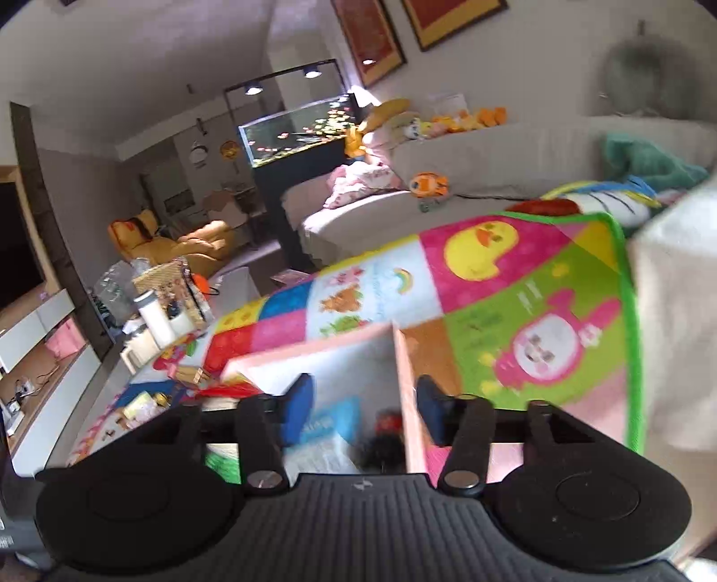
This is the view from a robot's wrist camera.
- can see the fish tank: yes
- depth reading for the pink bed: not in the image
